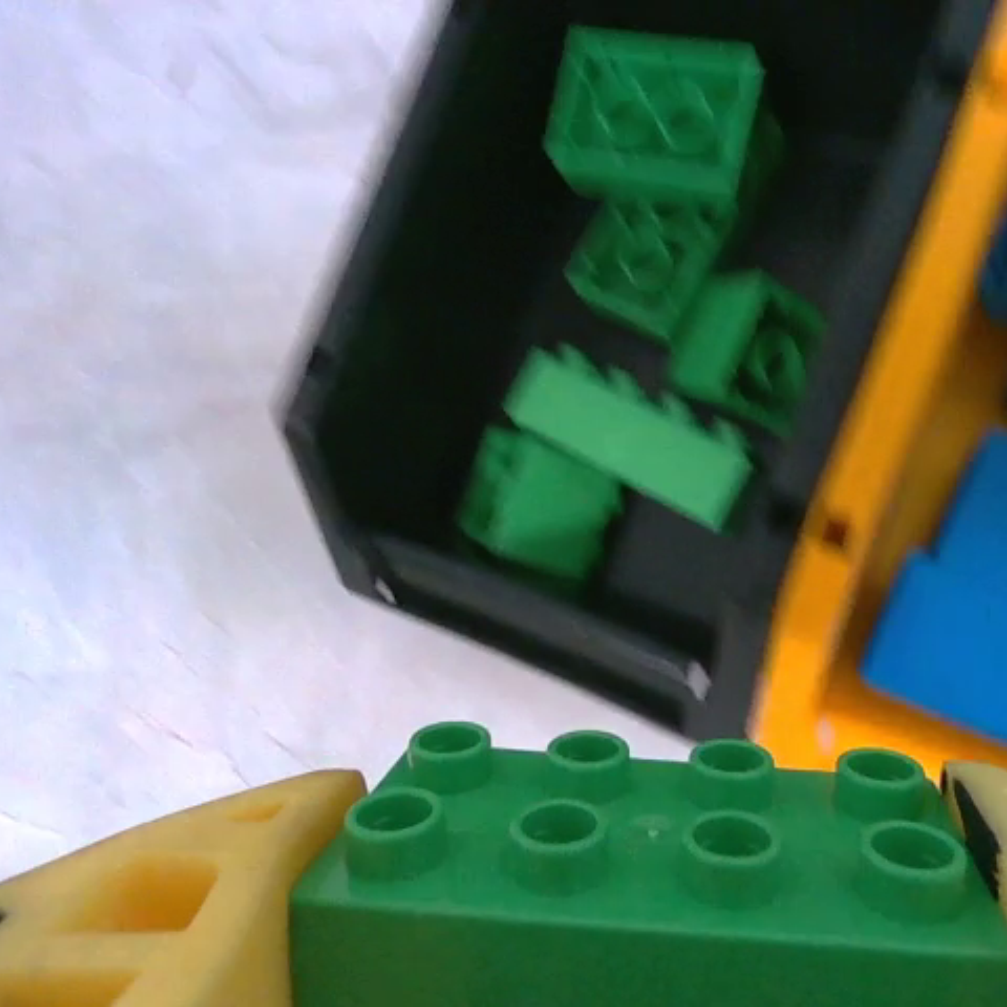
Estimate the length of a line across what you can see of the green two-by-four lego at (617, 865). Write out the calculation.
Physical size ≈ 5.7 cm
Edge pixels: (313, 865), (972, 865)
Size in the image = 972 - 313 = 659 px
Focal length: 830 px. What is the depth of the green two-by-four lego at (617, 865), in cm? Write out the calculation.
Depth = focal length × physical size / size in the image = 830 × 5.7 / 659 = 7.2 cm
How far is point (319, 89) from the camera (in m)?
0.29
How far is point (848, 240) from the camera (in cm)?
23.3
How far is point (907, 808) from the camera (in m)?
0.08
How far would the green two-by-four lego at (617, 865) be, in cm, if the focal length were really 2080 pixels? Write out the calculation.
Depth = focal length × physical size / size in the image = 2080 × 5.7 / 659 = 18.0 cm
